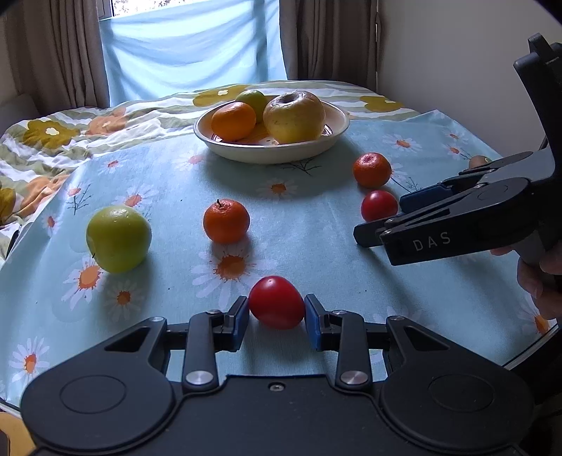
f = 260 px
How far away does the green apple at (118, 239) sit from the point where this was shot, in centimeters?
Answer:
16.9 cm, roughly.
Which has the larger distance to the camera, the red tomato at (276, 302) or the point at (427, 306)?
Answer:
The point at (427, 306) is the more distant one.
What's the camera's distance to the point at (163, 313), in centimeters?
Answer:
Somewhere near 17.0 cm.
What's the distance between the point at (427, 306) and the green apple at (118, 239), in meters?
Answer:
It's about 0.232 m.
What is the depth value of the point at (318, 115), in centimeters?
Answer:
About 26.6 cm from the camera.
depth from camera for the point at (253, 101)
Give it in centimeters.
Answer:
Approximately 33.0 cm.
